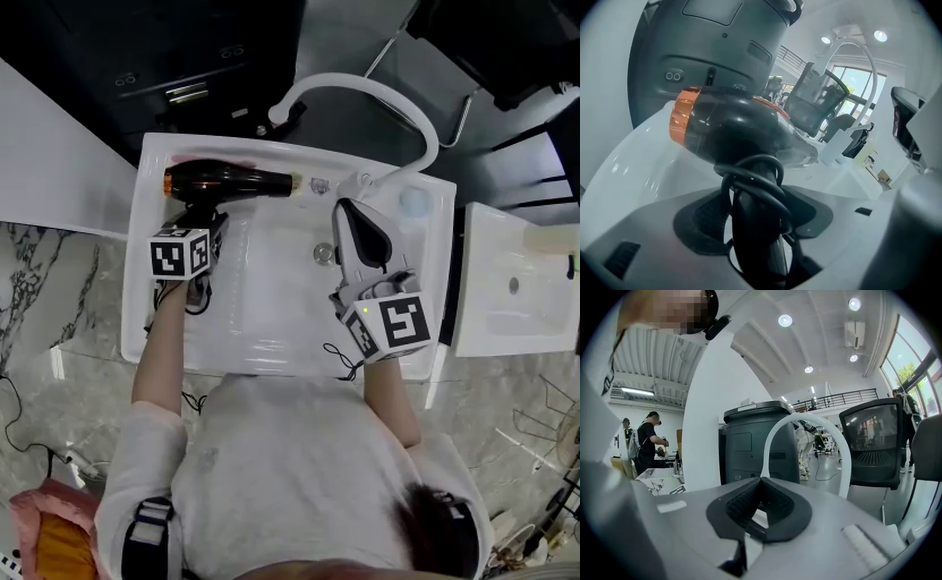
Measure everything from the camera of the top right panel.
Operator: Would you say the surface at (x=797, y=126) or the surface at (x=684, y=73) is farther from the camera?
Robot: The surface at (x=797, y=126)
Operator: What is the distance between the camera and the surface at (x=820, y=99)? Spell it out.
Robot: Seventy-four centimetres
Operator: what is distance of the surface at (x=827, y=88) to the camera
Spell it out.
Robot: Sixty-three centimetres
Operator: How far is the surface at (x=713, y=71) from me, looking through this camera? Spell it out.
Robot: Twenty-three centimetres
Operator: Find the depth of the surface at (x=834, y=70). Spell it out.
Robot: Four hundred thirteen centimetres
